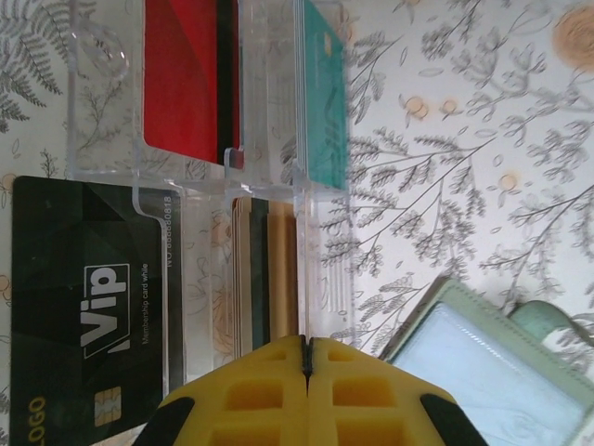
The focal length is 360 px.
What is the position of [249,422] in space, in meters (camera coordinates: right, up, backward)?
(-0.008, -0.032, -0.057)

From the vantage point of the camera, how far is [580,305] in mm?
200

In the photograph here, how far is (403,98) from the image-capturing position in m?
0.211

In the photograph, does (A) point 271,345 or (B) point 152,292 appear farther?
(B) point 152,292

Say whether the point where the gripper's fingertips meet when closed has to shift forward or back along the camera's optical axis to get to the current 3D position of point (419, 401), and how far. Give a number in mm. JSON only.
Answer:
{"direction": "back", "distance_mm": 33}

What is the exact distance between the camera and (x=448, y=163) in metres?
0.208

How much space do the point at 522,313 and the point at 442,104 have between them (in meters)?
0.126

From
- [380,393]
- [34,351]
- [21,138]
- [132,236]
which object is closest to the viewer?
[380,393]

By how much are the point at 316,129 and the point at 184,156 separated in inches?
2.46

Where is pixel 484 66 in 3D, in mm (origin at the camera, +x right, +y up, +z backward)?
(108, 92, -209)

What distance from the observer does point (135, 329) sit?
0.127 meters

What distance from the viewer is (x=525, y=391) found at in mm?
191

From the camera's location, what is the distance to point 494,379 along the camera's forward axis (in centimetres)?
19.2

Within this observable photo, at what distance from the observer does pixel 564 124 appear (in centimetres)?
20.6

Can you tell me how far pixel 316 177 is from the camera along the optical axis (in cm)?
16.7

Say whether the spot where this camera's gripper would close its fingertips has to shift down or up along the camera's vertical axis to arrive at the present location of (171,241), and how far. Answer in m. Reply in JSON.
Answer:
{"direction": "up", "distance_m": 0.028}

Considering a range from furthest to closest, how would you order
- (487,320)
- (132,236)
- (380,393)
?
(487,320) → (132,236) → (380,393)

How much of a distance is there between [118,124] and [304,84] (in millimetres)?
126

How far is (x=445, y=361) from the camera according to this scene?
194 millimetres

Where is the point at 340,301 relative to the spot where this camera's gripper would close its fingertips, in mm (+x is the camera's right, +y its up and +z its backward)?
(21, -10, -113)

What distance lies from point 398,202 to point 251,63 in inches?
4.69

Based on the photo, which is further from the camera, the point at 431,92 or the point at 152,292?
the point at 431,92

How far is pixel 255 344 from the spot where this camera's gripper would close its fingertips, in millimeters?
53

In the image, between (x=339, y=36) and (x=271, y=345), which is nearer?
(x=271, y=345)

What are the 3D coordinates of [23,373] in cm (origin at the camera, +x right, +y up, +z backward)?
(-7.8, -4.2, -10.1)

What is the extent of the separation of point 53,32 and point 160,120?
166 millimetres

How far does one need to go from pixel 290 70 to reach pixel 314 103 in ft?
0.199
